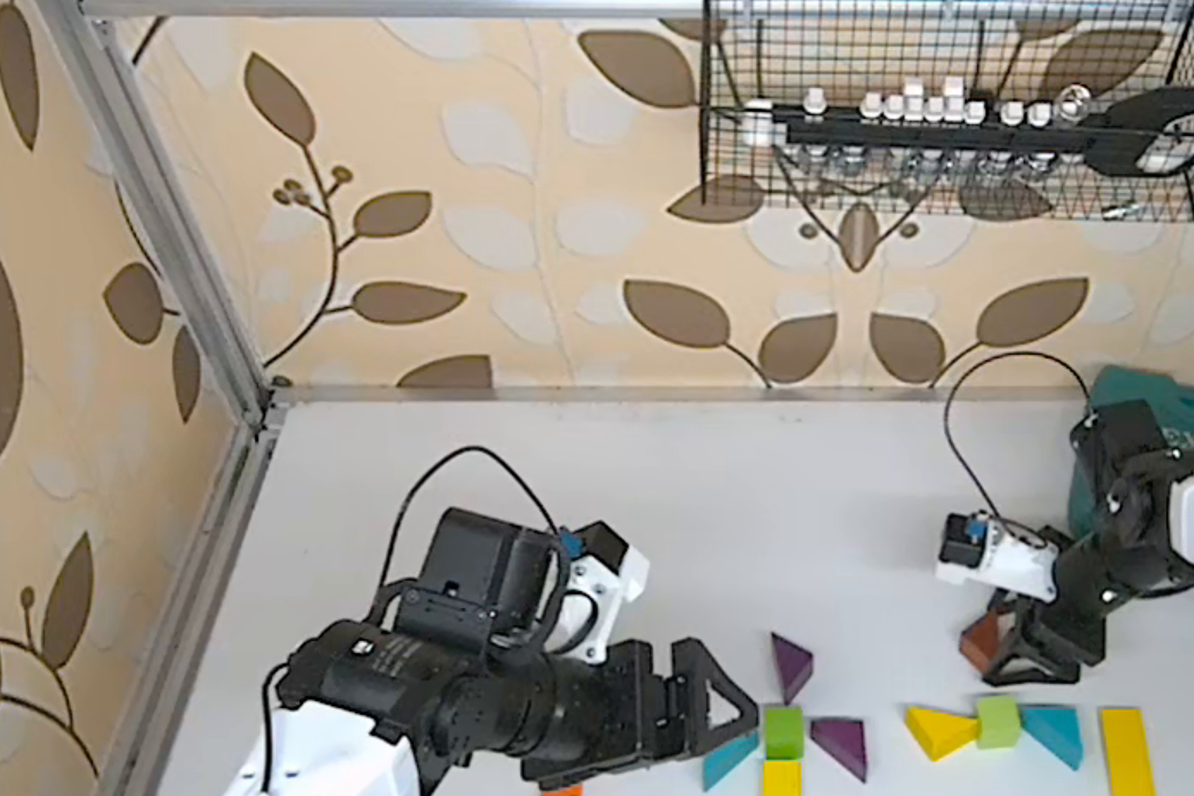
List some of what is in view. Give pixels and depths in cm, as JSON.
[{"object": "teal triangle block", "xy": [1060, 729], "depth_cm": 97.5}, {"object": "purple triangle block", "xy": [841, 738], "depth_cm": 98.1}, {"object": "socket rail with sockets", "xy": [943, 131], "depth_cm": 83.5}]
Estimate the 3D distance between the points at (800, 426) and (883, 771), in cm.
36.9
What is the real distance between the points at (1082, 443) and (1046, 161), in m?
0.204
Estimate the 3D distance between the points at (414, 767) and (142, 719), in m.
0.640
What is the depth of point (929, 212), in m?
1.131
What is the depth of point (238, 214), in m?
1.113
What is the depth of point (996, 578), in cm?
94.2
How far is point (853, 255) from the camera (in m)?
1.141
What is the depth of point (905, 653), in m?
1.051
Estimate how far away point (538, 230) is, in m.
1.115
